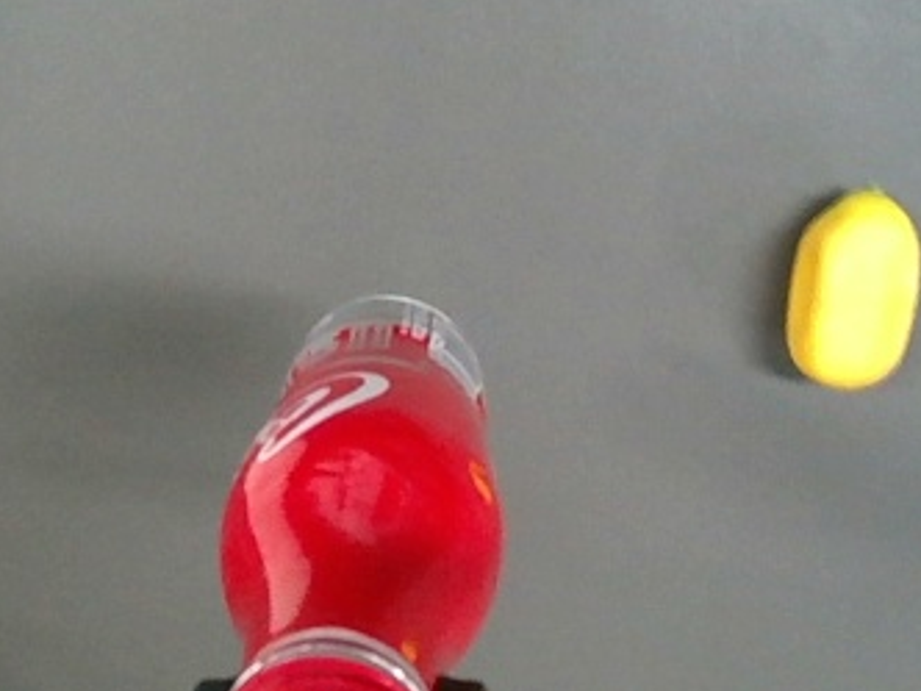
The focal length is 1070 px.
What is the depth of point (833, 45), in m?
0.460
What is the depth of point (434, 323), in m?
0.270
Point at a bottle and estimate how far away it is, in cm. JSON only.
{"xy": [362, 520], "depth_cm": 16.4}
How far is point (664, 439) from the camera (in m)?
0.517
